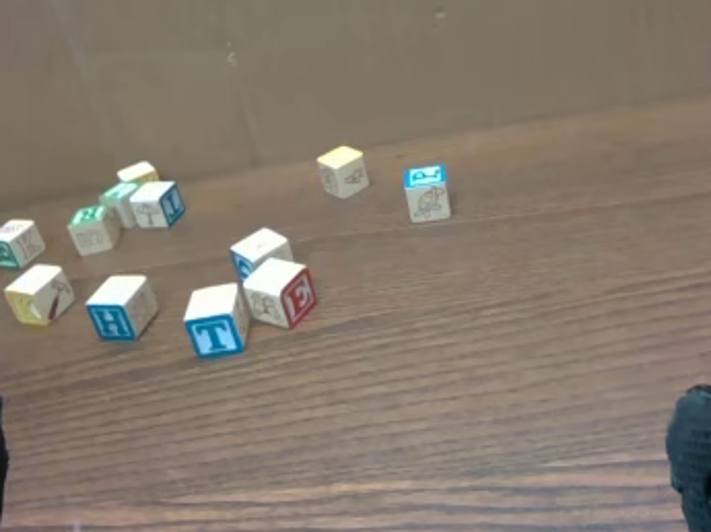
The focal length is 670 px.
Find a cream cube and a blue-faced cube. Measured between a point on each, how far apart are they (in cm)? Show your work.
Cream cube: at (40, 293), depth ≈ 46.9 cm
Blue-faced cube: at (215, 314), depth ≈ 39.4 cm
Gap in the image plane ≈ 13.9 cm
Depth gap = 46.9 - 39.4 = 7.5 cm
Distance = √(gap in the image plane² + depth gap²) = √(13.9² + 7.5²) = 15.8 cm
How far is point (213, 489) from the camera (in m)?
0.317
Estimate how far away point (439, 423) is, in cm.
32.4
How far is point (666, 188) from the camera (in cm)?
47.1
